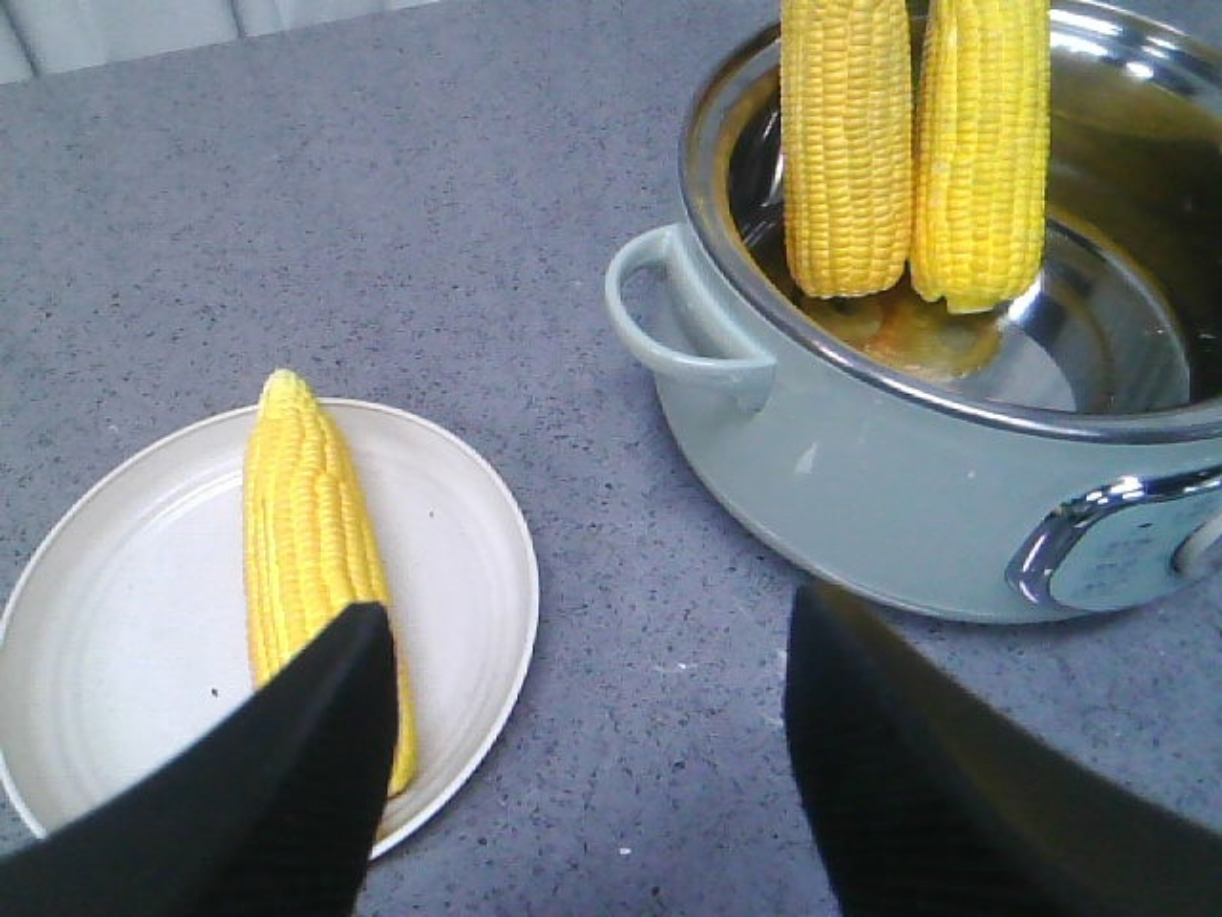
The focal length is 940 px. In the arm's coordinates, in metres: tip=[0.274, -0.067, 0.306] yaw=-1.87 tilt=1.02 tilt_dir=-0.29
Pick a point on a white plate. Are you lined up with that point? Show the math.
White plate: at (125, 616)
Spot straight below the gripper: below the image
Gap right in the image ≈ -0.181 m
Gap up in the image ≈ 0.113 m
Image right, in the arm's axes = (cos(yaw), sin(yaw)) = (cos(-1.87), sin(-1.87)) = (-0.295, -0.956)
Image up, in the arm's axes = (-sin(yaw), cos(yaw)) = (0.956, -0.295)
Move = gap right · image right + gap up · image up = -0.181 · (-0.295, -0.956) + 0.113 · (0.956, -0.295) = (0.161, 0.140) m
New position = tip + move = (0.274, -0.067) + (0.161, 0.140) = (0.435, 0.073) m
Length of the move = √(0.161² + 0.140²) = 0.213 m
Lined up (within 0.02 m)? 0.213 ≥ 0.02, so no
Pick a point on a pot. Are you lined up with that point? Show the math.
Pot: at (1012, 469)
Spot straight below the gripper: below the image
Gap right in the image ≈ 0.126 m
Gap up in the image ≈ 0.107 m
Image right, in the arm's axes = (cos(yaw), sin(yaw)) = (cos(-1.87), sin(-1.87)) = (-0.295, -0.956)
Image up, in the arm's axes = (-sin(yaw), cos(yaw)) = (0.956, -0.295)
Move = gap right · image right + gap up · image up = 0.126 · (-0.295, -0.956) + 0.107 · (0.956, -0.295) = (0.065, -0.152) m
New position = tip + move = (0.274, -0.067) + (0.065, -0.152) = (0.339, -0.219) m
Length of the move = √(0.065² + (-0.152)²) = 0.165 m
Lined up (within 0.02 m)? 0.165 ≥ 0.02, so no
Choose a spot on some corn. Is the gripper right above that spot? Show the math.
Corn: at (312, 549)
Spot straight below the gripper: below the image
Gap right in the image ≈ -0.097 m
Gap up in the image ≈ 0.115 m
Image right, in the arm's axes = (cos(yaw), sin(yaw)) = (cos(-1.87), sin(-1.87)) = (-0.295, -0.956)
Image up, in the arm's axes = (-sin(yaw), cos(yaw)) = (0.956, -0.295)
Move = gap right · image right + gap up · image up = -0.097 · (-0.295, -0.956) + 0.115 · (0.956, -0.295) = (0.139, 0.059) m
New position = tip + move = (0.274, -0.067) + (0.139, 0.059) = (0.413, -0.008) m
Length of the move = √(0.139² + 0.059²) = 0.151 m
Lined up (within 0.02 m)? 0.151 ≥ 0.02, so no
